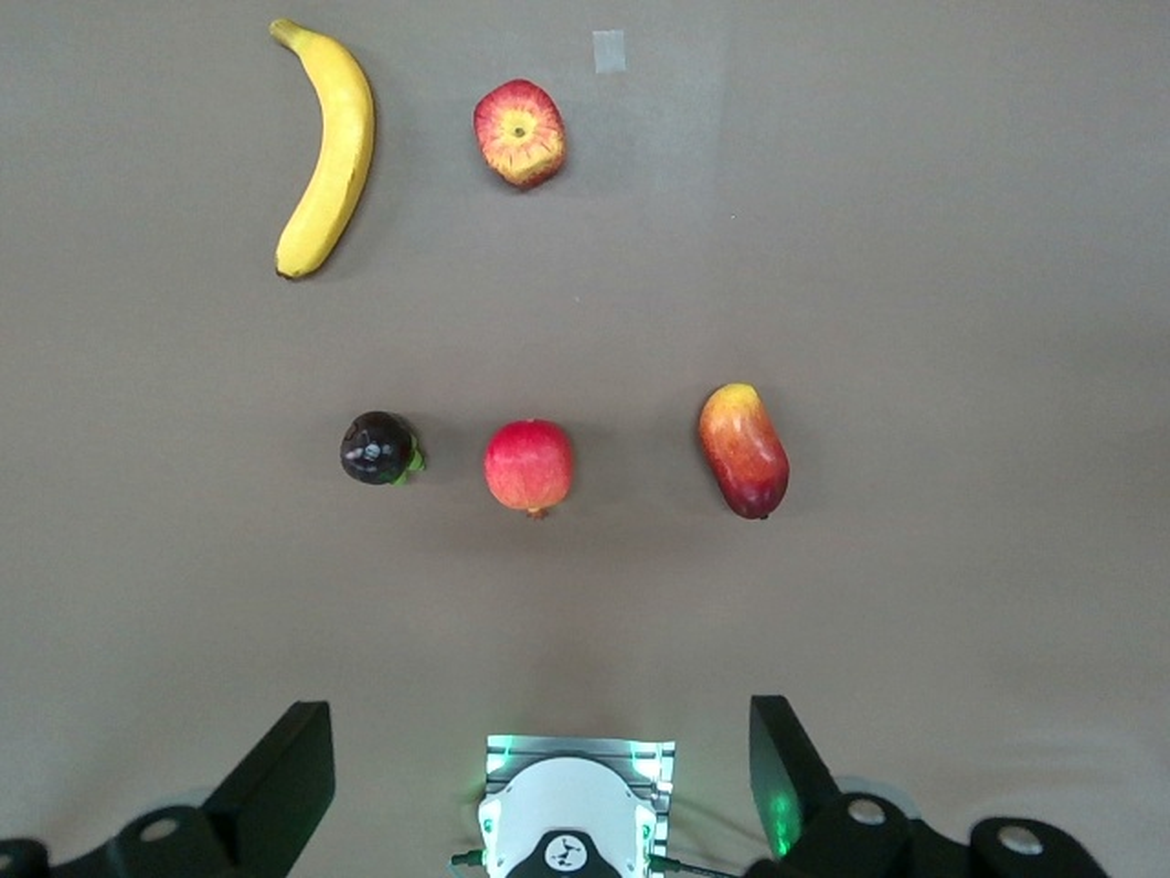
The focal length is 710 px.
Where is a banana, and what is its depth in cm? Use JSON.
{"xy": [319, 220], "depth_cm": 56.3}
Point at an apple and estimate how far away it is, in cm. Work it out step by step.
Position in the image: (518, 117)
Endpoints: (482, 153), (558, 115)
Size in the image = √((558 - 482)² + (153 - 115)²) = 85 px
True size ≈ 6.2 cm
Depth = focal length · true size / size in the image = 710 · 6.2 / 85 = 51.8 cm
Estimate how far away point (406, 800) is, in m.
0.77
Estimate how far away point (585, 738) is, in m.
0.74
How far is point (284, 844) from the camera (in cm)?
12.8
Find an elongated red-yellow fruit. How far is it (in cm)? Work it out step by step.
Position in the image: (737, 434)
Endpoints: (717, 391), (771, 511)
Size in the image = √((771 - 717)² + (511 - 391)²) = 132 px
True size ≈ 11.5 cm
Depth = focal length · true size / size in the image = 710 · 11.5 / 132 = 61.9 cm
